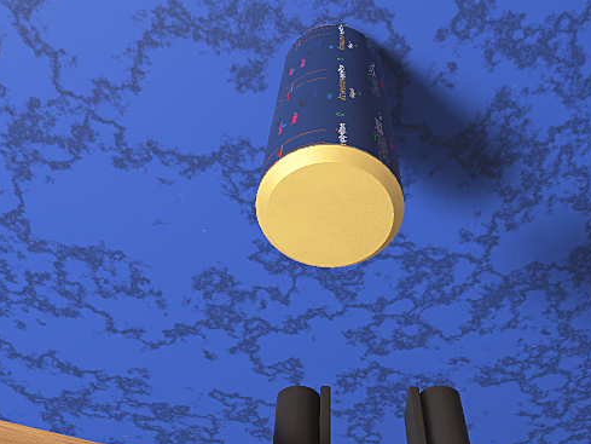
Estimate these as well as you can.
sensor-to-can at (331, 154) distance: 7.0 inches
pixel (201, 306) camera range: 16.2 inches
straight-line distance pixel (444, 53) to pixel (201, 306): 9.7 inches
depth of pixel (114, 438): 20.7 inches
